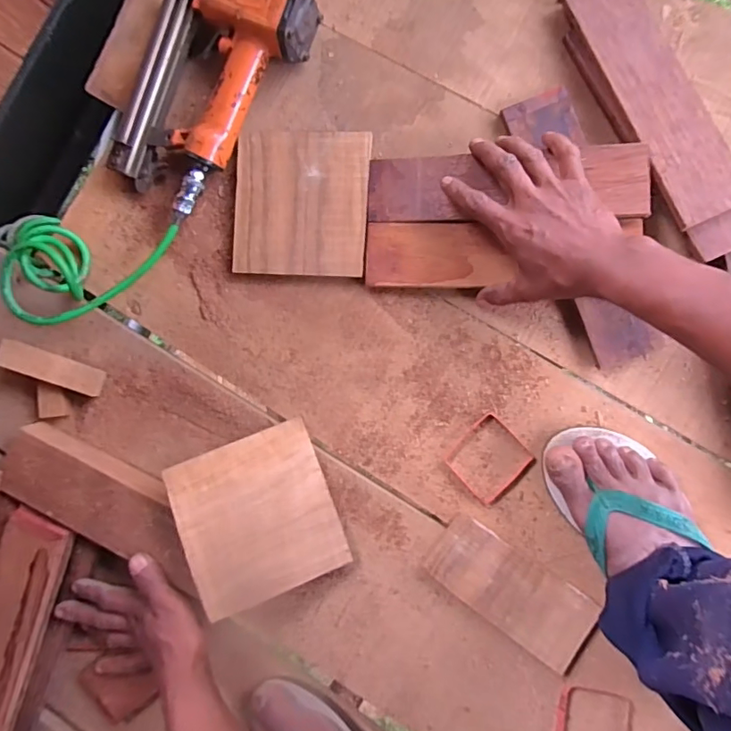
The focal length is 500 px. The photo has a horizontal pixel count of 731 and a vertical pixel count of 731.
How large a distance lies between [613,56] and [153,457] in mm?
618

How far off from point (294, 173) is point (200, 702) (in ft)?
1.601

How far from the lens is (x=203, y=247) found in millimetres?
541

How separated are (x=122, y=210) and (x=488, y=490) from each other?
49.4 cm

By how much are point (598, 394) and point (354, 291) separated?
26.5 cm

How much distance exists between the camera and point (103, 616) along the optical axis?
540mm

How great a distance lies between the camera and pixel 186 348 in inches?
21.82

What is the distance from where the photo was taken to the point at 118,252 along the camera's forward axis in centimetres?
55.7

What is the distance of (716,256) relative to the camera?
428 mm

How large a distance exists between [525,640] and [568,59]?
57.0cm

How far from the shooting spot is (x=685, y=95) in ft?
1.377

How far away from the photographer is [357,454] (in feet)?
1.751

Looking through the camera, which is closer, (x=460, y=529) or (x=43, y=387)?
(x=460, y=529)

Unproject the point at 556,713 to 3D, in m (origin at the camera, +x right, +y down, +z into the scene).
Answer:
(0.185, 0.331, 0.516)

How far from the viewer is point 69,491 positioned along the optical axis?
54.2 cm

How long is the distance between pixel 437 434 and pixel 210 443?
9.56 inches

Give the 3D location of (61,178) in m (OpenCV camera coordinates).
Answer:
(-0.448, -0.280, 0.732)

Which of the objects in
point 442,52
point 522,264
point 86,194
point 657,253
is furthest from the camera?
point 86,194

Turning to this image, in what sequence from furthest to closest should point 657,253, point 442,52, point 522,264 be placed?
1. point 442,52
2. point 522,264
3. point 657,253

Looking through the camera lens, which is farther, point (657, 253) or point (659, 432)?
point (659, 432)

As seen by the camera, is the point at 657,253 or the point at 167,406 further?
the point at 167,406

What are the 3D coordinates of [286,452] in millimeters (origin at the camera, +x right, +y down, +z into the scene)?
(-78, 83, 519)

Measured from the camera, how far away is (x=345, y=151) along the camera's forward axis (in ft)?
1.620
